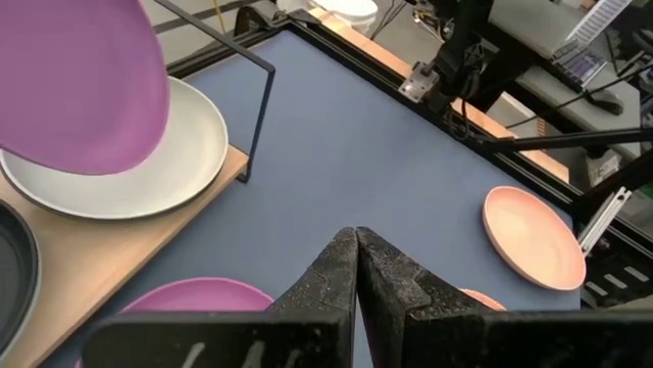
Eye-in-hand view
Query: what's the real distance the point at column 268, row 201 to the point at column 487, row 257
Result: roughly 34.4 centimetres
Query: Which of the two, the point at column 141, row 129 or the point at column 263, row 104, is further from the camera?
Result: the point at column 263, row 104
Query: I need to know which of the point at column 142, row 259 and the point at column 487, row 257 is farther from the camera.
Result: the point at column 487, row 257
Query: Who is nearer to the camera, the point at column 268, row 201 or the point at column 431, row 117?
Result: the point at column 268, row 201
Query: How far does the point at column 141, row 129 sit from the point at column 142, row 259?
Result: roughly 11.7 centimetres
